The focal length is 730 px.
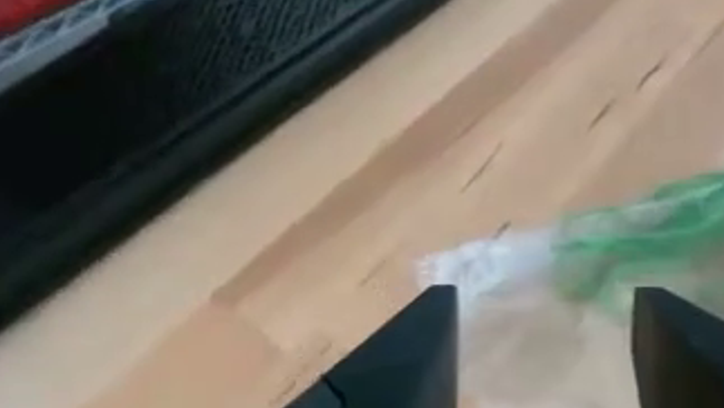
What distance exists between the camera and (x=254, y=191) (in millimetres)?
333

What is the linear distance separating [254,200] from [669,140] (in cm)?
18.8

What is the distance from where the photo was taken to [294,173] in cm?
33.8

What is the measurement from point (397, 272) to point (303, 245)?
0.140 ft

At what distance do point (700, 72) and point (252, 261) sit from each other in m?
0.23

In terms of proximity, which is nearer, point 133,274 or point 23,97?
point 133,274

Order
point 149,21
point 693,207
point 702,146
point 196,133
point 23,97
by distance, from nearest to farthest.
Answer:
point 693,207 → point 702,146 → point 196,133 → point 23,97 → point 149,21

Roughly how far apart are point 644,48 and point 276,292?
22.7cm

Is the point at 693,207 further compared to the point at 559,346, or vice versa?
the point at 693,207

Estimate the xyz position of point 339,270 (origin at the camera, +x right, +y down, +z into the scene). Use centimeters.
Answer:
(-0.8, 2.6, 29.4)

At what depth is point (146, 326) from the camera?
291 millimetres

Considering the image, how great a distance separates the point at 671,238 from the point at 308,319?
5.69 inches

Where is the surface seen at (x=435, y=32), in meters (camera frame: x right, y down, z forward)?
(0.042, -0.095, 0.401)

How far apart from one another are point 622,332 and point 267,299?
135mm

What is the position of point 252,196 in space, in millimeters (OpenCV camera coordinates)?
(-47, -4, 331)

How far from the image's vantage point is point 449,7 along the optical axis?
41.5cm

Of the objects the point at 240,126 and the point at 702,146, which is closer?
the point at 702,146

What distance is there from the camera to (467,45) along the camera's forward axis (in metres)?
0.39

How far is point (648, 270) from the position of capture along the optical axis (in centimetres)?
26.8

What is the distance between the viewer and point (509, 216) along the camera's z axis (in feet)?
0.98

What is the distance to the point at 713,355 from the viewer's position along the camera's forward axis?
0.07 meters

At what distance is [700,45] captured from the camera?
0.36 meters

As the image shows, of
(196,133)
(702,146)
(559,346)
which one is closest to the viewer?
(559,346)
